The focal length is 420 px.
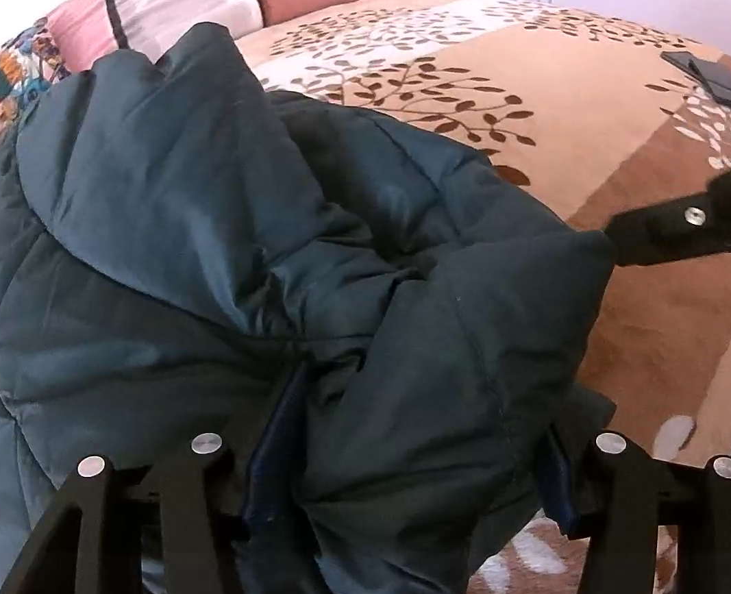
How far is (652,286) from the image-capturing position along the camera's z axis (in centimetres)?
20.5

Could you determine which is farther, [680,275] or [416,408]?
[680,275]

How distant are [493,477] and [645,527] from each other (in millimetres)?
38

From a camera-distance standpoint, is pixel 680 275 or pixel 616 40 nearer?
pixel 680 275

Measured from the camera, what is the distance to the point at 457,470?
3.38 inches

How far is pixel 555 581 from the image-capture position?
5.18 inches

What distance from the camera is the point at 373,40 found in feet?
1.903

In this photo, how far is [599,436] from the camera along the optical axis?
0.076 metres

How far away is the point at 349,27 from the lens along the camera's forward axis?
2.227 feet

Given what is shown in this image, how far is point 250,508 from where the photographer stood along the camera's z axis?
7.0 cm

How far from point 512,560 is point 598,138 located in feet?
1.071

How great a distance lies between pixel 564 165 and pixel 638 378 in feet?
0.593

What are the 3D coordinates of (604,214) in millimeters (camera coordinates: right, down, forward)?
(159, -54, 243)

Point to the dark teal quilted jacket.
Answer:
(226, 249)

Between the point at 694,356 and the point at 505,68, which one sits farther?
the point at 505,68

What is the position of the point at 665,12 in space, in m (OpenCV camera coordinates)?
(0.947, -0.905, 0.842)

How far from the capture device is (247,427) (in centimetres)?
9.0

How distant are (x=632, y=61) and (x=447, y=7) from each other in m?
0.440
